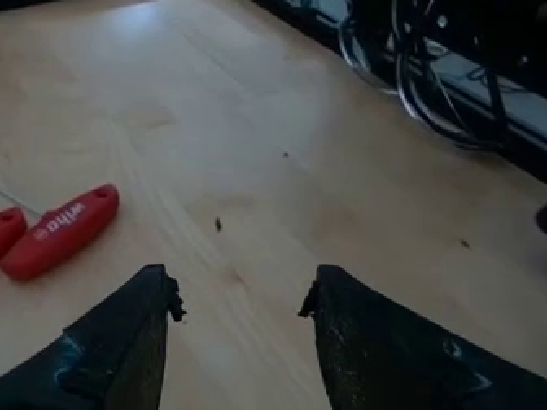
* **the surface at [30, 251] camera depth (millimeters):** 249
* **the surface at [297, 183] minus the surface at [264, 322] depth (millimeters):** 80
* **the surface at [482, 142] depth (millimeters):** 372
